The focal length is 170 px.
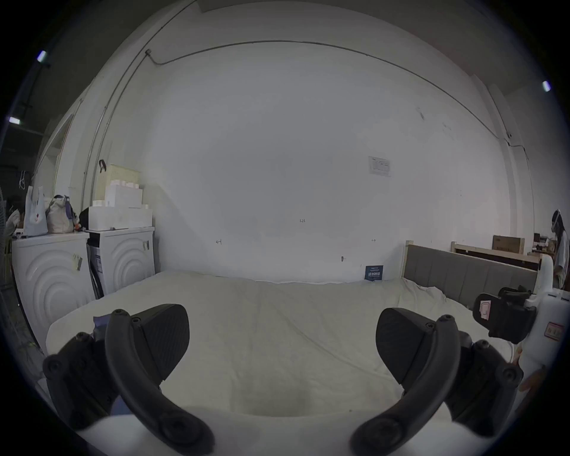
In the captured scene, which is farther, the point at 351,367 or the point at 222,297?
the point at 222,297

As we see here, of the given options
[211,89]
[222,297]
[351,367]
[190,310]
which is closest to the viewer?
[351,367]

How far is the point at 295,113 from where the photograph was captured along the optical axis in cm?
123.2

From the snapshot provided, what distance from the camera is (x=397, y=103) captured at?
1.22 metres

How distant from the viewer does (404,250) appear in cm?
125.0

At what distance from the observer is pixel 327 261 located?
127.6 cm

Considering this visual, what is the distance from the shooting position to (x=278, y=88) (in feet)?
3.99

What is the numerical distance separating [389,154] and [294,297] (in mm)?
1447

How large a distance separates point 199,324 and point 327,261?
39.31 inches

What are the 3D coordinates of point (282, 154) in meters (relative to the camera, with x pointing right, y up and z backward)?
(-0.023, 0.583, -1.248)

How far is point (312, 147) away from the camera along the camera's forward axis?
4.094 ft

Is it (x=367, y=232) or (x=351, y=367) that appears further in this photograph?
(x=367, y=232)

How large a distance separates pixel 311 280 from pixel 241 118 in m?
1.49

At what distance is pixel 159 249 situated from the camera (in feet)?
4.15

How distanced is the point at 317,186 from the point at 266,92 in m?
1.02

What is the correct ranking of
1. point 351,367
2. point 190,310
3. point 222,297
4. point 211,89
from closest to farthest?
point 351,367, point 190,310, point 222,297, point 211,89

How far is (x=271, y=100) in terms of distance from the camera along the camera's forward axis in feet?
4.01

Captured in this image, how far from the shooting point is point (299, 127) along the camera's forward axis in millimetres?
1239

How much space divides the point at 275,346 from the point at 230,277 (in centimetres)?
84.9

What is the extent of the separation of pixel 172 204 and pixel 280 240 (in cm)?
99.8

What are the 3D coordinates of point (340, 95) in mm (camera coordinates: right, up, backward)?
(525, 1276, -1222)

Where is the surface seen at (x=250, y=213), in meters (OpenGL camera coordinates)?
(-0.264, 0.113, -1.261)

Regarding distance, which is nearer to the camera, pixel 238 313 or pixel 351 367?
pixel 351 367
